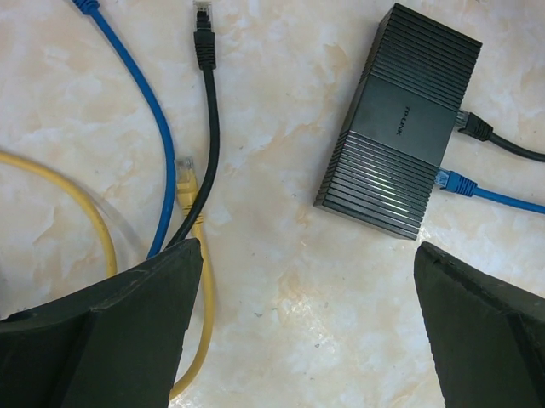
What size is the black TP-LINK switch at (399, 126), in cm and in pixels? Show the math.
Actual span ≈ 13.9 cm
Edge pixels: (364, 223), (437, 22)
Span in the image = √((437 - 364)² + (223 - 22)²) = 214 px
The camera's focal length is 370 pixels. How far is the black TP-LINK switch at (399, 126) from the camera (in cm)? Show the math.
Depth = focal length × actual span / span in the image = 370 × 13.9 / 214 = 24.0 cm
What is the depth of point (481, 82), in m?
0.27
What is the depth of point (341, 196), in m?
0.23
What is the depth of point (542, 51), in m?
0.28
